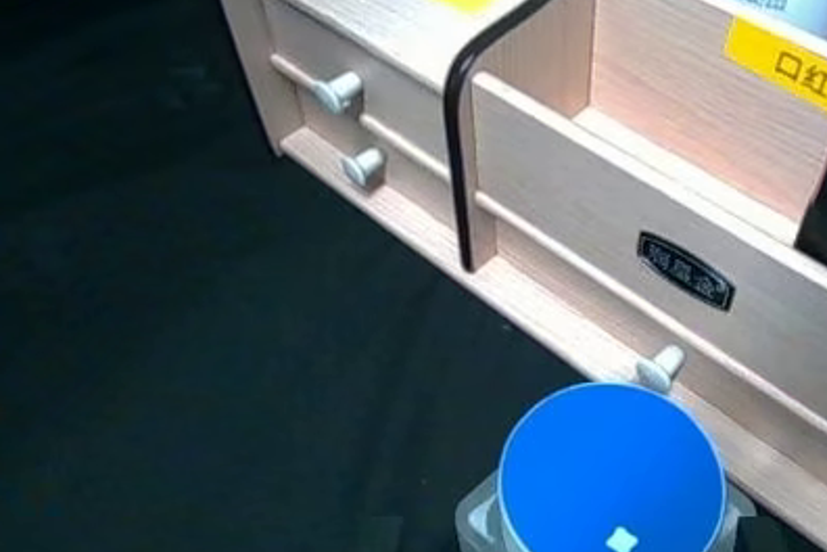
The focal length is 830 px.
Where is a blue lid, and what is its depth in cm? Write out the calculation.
Pixel: (612, 486)
Edges: (500, 475), (722, 500)
Size in pixels = √((722 - 500)² + (500 - 475)²) = 223 px
Physical size ≈ 5.2 cm
Depth = focal length × physical size / size in pixels = 830 × 5.2 / 223 = 19.4 cm
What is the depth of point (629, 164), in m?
0.211
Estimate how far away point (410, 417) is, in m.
0.267
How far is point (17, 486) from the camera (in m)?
0.253
